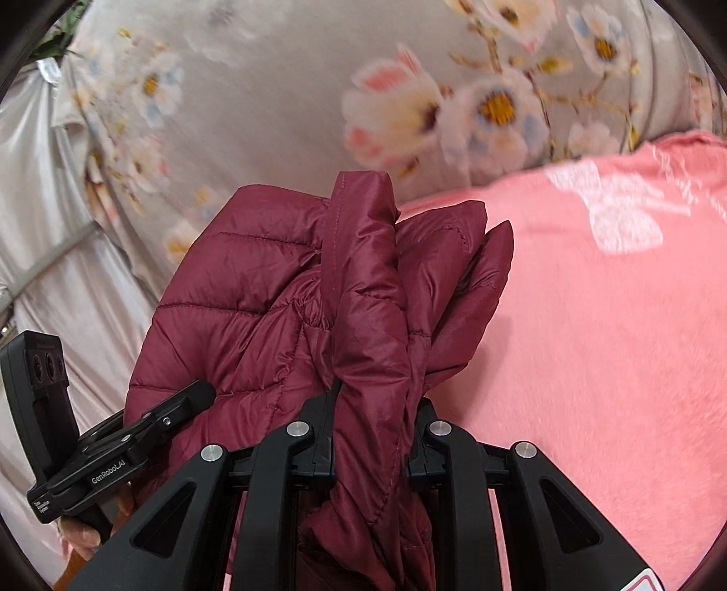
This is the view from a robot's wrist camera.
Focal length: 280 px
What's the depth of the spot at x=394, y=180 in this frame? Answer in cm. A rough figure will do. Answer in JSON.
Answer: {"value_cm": 46}
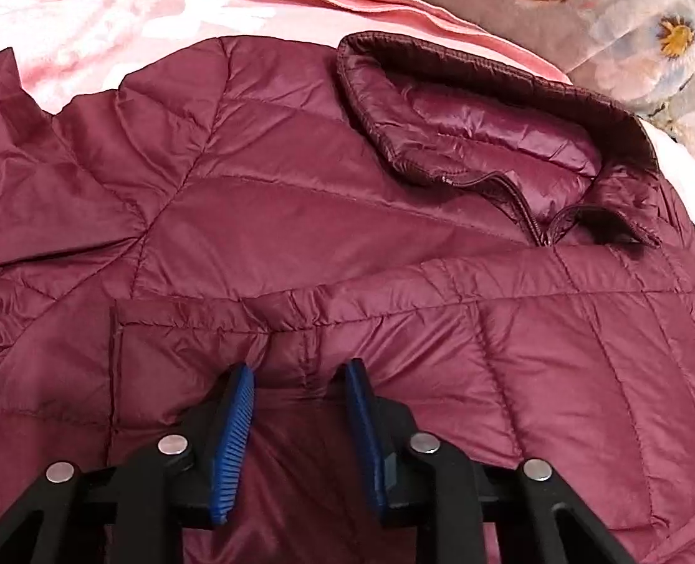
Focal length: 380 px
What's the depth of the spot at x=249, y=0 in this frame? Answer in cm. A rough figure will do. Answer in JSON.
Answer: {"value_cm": 27}
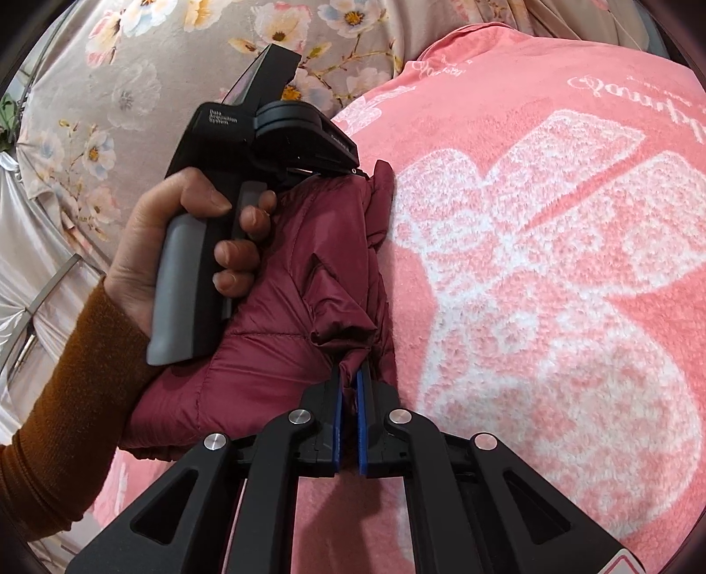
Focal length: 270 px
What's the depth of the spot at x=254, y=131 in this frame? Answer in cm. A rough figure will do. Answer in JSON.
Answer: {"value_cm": 12}
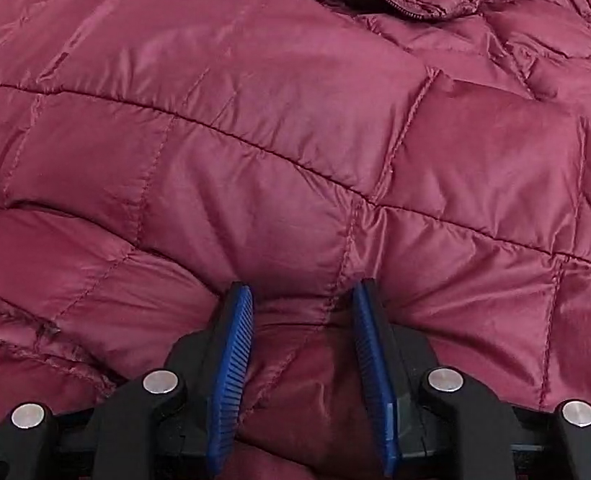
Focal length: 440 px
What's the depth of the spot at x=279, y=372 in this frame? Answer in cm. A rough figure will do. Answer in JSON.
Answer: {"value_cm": 11}
